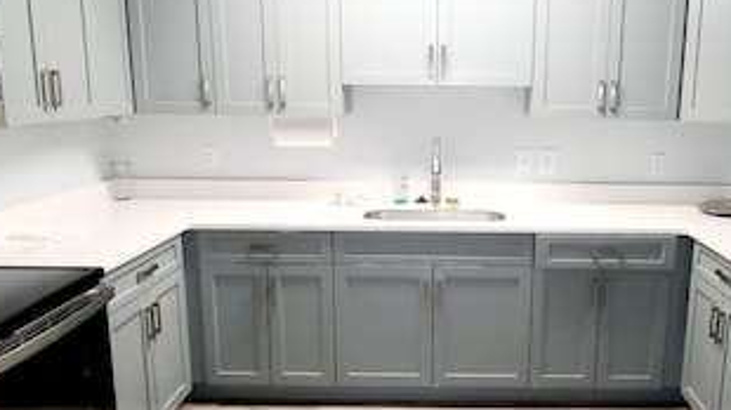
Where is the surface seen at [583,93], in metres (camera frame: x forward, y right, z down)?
(2.95, 1.06, -0.54)

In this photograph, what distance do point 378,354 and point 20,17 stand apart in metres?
1.93

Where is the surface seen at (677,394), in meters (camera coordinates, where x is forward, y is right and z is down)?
(2.86, 1.52, 0.92)

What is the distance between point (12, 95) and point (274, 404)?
1.72 meters

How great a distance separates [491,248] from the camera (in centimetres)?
284

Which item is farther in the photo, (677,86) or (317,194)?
(317,194)

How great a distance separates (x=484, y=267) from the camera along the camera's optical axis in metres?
2.86

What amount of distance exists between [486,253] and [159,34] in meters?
1.85

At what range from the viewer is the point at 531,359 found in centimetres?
289

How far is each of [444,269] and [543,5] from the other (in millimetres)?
1322

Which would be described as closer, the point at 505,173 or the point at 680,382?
the point at 680,382

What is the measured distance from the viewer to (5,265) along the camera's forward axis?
7.55 feet

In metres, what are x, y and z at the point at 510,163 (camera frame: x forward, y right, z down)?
(3.35, 0.80, -0.22)

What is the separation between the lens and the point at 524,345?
114 inches

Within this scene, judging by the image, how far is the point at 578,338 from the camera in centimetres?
284

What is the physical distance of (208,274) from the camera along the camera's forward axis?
120 inches

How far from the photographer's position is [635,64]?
2884 mm

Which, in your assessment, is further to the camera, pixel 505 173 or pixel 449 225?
pixel 505 173

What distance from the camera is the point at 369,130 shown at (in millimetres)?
3417

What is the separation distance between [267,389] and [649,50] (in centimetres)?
244

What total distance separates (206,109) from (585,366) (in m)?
2.19
